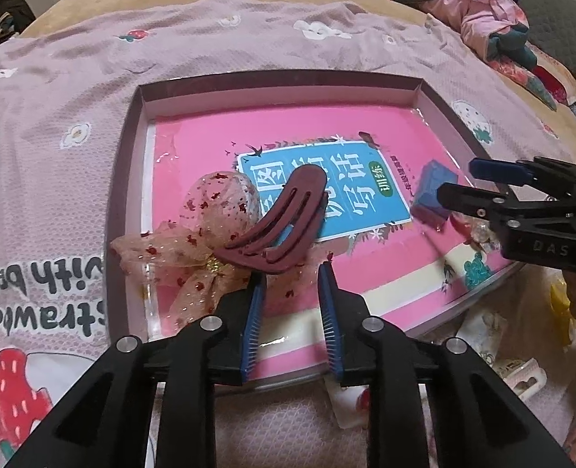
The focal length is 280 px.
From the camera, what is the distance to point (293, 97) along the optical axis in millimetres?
241

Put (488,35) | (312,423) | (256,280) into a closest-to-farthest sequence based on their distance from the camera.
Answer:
(256,280)
(312,423)
(488,35)

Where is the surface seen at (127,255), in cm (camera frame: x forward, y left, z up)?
(11.8, 7.7, -1.2)

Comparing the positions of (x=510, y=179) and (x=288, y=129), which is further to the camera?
(x=288, y=129)

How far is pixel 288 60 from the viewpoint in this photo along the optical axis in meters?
0.27

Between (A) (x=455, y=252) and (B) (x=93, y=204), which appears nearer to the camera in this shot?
(B) (x=93, y=204)

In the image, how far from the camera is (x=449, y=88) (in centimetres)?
31.0

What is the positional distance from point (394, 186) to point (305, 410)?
178 mm

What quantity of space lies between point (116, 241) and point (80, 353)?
8.1 centimetres

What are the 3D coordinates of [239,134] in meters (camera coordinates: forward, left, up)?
(0.219, 0.041, 0.083)

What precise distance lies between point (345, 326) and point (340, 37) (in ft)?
1.36

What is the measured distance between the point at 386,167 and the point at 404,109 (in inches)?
4.53

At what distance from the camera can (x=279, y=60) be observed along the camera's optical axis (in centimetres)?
26.5

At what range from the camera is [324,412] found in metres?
0.13

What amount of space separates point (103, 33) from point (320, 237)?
1.482ft

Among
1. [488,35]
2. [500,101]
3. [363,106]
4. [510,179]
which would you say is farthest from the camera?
[488,35]

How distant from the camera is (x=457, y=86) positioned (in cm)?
31.8

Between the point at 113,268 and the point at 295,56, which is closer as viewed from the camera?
the point at 113,268

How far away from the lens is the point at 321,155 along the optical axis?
0.22m

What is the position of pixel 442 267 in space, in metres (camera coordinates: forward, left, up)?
(0.185, -0.115, -0.028)

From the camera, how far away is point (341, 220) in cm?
19.2

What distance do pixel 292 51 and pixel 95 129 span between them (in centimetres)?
24.1

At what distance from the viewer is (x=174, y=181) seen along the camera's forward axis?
189 mm
